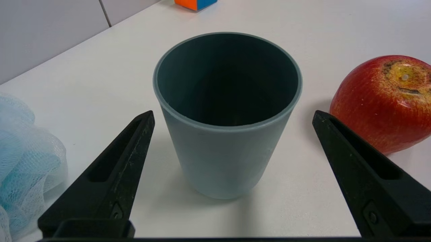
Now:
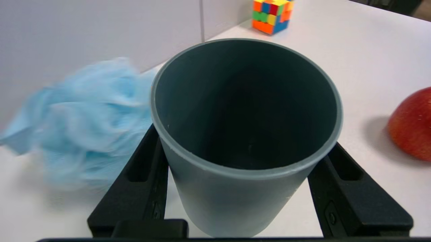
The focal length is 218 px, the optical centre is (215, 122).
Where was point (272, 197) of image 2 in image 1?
on the gripper
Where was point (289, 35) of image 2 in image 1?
[220, 9]
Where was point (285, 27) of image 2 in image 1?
[214, 1]
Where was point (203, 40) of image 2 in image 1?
[110, 25]
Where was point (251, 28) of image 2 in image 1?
[174, 5]
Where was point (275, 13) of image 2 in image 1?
out of view
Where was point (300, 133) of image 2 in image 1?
on the gripper
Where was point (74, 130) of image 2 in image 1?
out of view
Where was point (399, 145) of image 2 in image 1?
hidden
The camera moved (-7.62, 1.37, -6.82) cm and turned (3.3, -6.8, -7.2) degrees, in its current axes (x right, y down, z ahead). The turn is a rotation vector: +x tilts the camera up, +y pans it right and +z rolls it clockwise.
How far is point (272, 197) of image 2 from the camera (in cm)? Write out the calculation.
Same point in image 1: it moves with the camera, so can't triangulate
Depth ≈ 7.3 cm
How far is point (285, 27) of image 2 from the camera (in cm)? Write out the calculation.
Same point in image 1: (214, 1)
Lens distortion: small
Corrected for the turn = (214, 1) rotated by (-3.3, 6.8, 7.2) degrees = (254, 18)
Shift in x = 254 − 285 = -31 px
Pixels from centre = 254 − 215 = 39 px
Depth = (focal length × move right − pixels from centre × move ahead) / shift = (218 × (-7.62) − 39 × (-6.82)) / (-31) = (-1661.16 − (-265.98)) / (-31) = -1395.18 / (-31) = 45.0 cm
